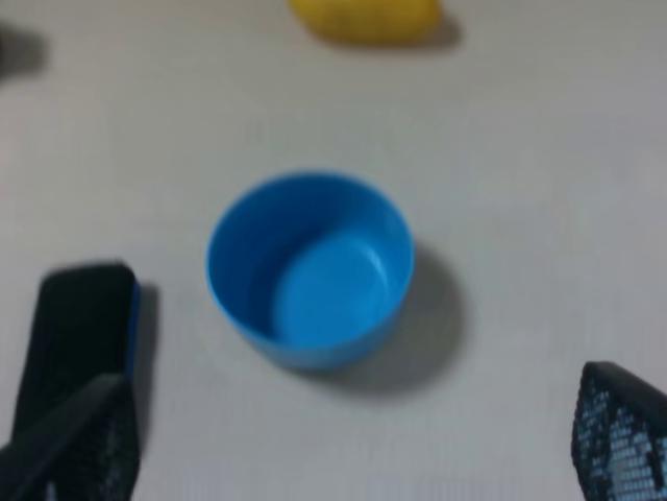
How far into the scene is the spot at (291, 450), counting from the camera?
The camera is 34.9 centimetres from the spot at (291, 450).

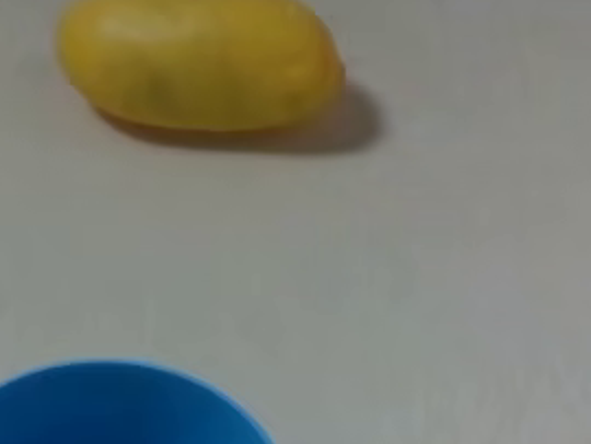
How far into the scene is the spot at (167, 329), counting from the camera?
The camera is 49.4 centimetres from the spot at (167, 329).

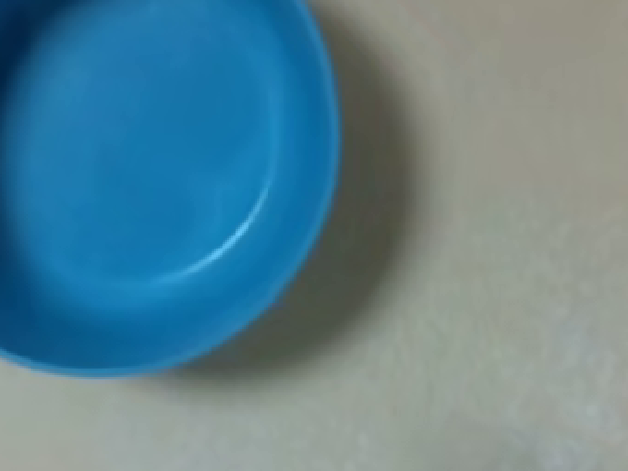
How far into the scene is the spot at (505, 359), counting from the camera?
The camera is 31.8 centimetres from the spot at (505, 359).

